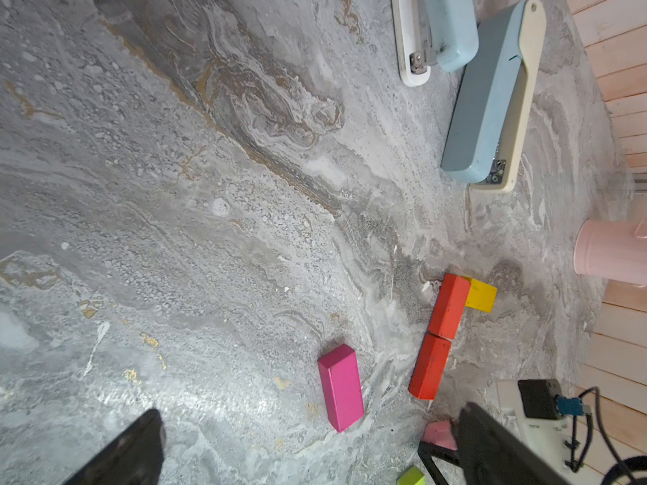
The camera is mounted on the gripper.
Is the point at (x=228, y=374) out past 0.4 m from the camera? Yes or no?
no
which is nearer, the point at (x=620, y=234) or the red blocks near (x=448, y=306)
the red blocks near (x=448, y=306)
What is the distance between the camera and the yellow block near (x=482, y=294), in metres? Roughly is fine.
0.33 m
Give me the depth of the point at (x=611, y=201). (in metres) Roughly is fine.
0.58 m
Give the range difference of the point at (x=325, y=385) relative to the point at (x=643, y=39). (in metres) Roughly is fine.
-0.17 m
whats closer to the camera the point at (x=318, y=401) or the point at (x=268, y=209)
the point at (x=268, y=209)
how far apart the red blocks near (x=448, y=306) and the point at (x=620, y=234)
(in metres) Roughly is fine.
0.37 m
